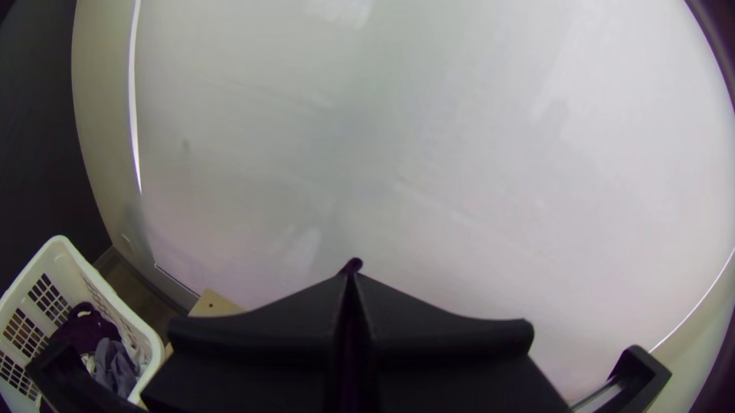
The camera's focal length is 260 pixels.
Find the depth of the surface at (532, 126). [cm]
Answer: Looks like 24.6 centimeters.
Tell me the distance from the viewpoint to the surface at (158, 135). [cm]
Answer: About 42.1 centimeters from the camera.
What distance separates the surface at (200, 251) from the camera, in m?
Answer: 0.577 meters or so.
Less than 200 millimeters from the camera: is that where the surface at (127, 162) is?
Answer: no
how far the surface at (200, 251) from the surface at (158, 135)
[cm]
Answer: roughly 29.8 centimeters
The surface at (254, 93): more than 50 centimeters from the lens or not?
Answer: no
